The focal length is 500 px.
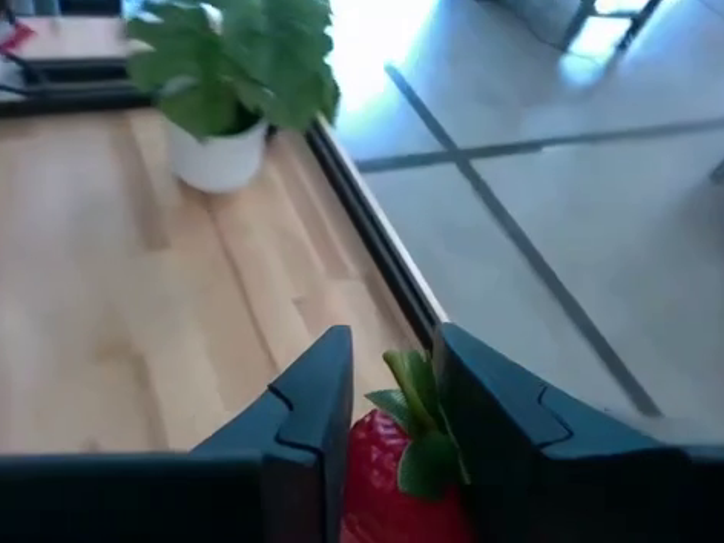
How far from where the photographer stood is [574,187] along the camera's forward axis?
7.053 ft

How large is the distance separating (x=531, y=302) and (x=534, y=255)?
22.6 centimetres

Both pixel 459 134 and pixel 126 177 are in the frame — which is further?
pixel 459 134

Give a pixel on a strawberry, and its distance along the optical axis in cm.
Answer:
[398, 470], 8.9 cm

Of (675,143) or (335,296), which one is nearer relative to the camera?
(335,296)

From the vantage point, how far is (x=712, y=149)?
2.665 meters

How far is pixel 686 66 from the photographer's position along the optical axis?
10.699ft

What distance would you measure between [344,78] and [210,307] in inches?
78.03

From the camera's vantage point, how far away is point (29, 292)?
395 mm

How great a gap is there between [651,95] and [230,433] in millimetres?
3438

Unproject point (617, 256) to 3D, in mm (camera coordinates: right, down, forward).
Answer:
(994, -57, 1949)

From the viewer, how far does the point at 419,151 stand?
2026 mm

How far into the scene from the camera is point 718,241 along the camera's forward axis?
217.6cm

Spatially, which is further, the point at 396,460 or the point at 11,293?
the point at 11,293

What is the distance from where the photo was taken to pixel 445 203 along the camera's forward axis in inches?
73.83

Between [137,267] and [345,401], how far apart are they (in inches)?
15.83

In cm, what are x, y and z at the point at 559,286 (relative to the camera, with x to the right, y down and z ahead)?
(69.4, 5.1, 176.8)

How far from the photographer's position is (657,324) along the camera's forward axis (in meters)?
1.784
